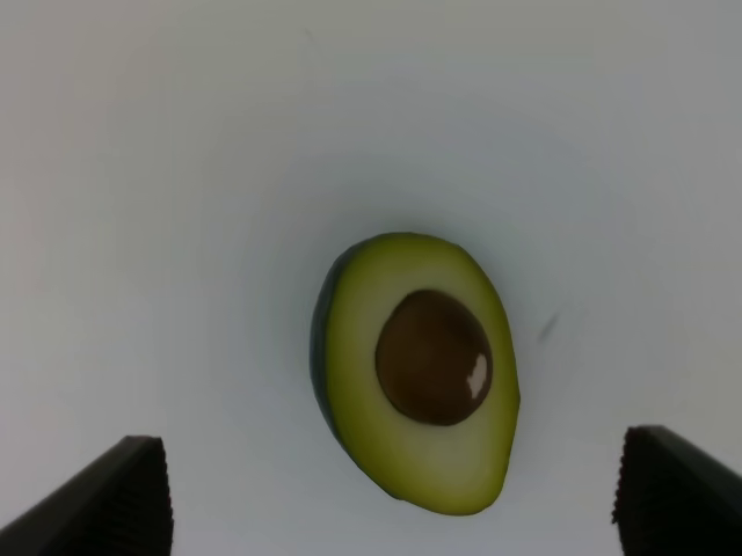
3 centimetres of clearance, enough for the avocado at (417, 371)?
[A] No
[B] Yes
[A]
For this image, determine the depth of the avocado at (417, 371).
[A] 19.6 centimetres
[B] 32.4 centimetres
[A]
